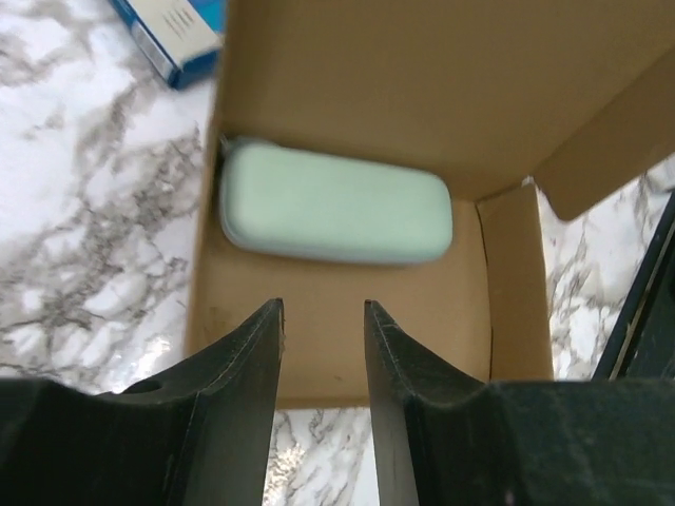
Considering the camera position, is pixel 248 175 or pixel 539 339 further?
pixel 539 339

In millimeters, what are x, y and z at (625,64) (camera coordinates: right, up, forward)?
(173, 117, 248)

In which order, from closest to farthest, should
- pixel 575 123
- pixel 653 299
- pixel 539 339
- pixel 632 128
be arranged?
pixel 632 128 < pixel 575 123 < pixel 539 339 < pixel 653 299

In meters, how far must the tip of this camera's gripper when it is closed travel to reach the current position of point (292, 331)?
0.168

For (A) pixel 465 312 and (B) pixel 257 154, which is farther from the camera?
(A) pixel 465 312

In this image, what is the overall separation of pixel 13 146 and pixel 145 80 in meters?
0.101

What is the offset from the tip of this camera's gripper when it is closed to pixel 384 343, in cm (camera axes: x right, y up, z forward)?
(1.7, -0.2, -4.8)

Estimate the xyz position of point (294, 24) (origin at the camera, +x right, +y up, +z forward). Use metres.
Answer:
(-0.024, 0.122, 0.215)

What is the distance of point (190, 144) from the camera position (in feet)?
1.035

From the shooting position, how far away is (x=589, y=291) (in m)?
0.426

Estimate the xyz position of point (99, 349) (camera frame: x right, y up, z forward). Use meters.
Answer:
(-0.156, -0.059, 0.265)

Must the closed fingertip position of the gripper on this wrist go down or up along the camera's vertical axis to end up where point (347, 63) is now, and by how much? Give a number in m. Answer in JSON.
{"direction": "up", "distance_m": 0.132}

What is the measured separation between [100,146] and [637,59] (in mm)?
355

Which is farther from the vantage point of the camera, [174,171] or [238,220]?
[174,171]

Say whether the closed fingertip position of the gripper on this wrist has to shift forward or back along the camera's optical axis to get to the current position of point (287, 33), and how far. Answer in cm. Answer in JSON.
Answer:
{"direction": "forward", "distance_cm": 7.0}

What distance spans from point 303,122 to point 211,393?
0.789 ft

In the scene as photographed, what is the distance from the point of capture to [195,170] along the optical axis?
312mm

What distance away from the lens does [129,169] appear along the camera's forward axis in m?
0.296

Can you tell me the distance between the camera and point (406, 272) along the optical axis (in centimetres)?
35.6

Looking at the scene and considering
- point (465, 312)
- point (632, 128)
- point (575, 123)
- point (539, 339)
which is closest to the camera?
point (632, 128)

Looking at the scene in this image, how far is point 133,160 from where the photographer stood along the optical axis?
298 mm

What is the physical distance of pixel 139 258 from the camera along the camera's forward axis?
0.936 ft

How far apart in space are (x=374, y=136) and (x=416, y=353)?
227 mm

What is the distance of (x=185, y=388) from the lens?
7.3cm

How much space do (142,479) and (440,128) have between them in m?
0.286

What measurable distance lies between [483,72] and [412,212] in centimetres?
10.5

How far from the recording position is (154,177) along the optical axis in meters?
0.301
